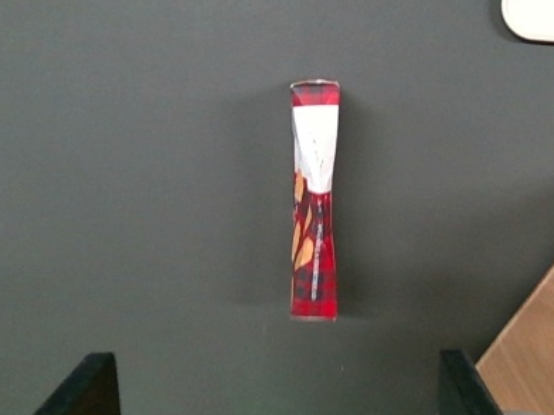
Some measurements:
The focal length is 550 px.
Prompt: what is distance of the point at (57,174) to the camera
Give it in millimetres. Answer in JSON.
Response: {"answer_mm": 593}

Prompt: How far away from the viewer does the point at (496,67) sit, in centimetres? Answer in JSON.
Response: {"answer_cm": 52.2}

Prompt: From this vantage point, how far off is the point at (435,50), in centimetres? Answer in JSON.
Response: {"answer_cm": 52.5}

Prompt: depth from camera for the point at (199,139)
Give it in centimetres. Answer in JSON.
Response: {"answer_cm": 57.0}

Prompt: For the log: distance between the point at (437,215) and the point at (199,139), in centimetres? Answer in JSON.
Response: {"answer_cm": 25.9}

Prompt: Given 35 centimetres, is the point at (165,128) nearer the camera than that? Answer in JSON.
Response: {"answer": false}

